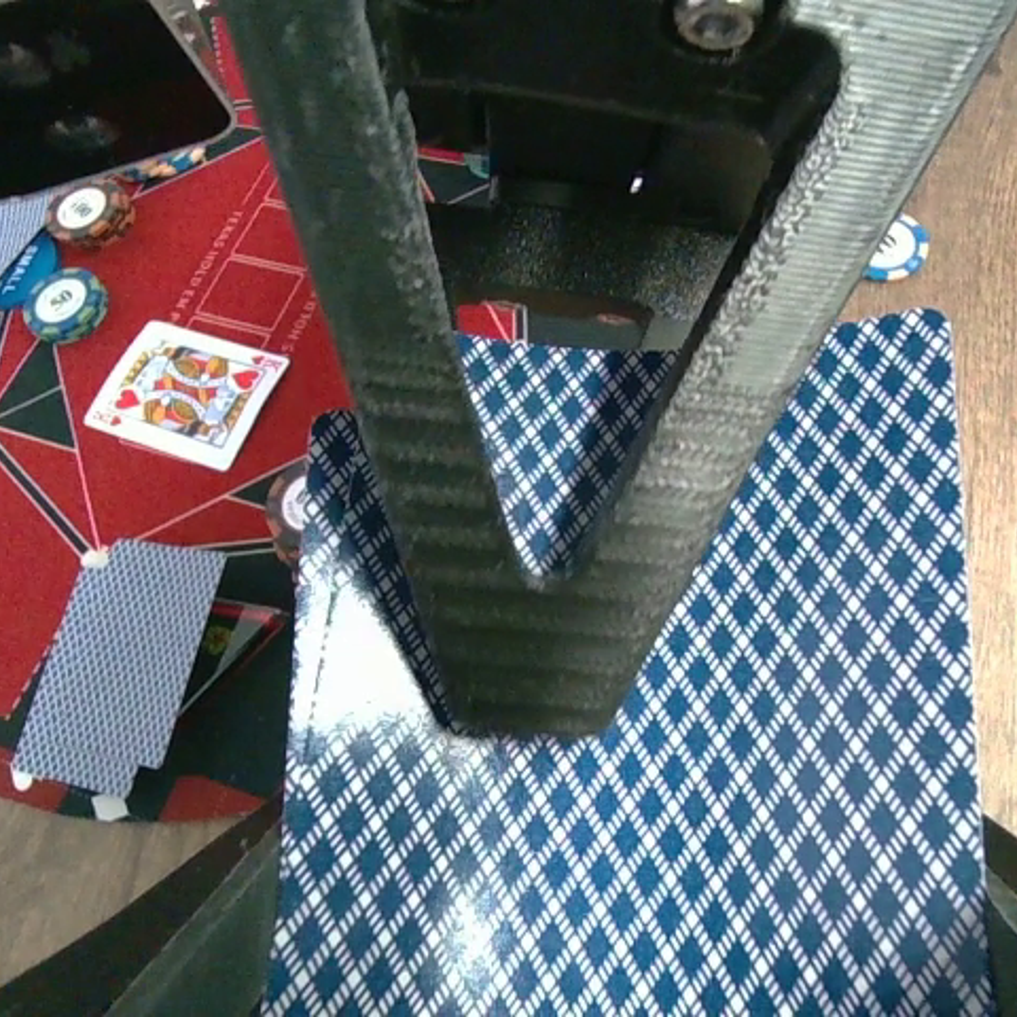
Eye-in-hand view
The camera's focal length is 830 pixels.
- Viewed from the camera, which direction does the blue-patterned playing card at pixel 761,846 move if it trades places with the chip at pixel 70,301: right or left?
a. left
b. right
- a.
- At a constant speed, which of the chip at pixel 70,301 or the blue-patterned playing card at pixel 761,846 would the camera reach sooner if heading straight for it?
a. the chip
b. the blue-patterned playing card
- b.
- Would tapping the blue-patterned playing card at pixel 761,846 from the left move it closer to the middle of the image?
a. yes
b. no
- b.
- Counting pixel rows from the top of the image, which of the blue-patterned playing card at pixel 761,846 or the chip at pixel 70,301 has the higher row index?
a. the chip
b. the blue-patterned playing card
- b.
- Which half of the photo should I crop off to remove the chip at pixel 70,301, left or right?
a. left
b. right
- a.
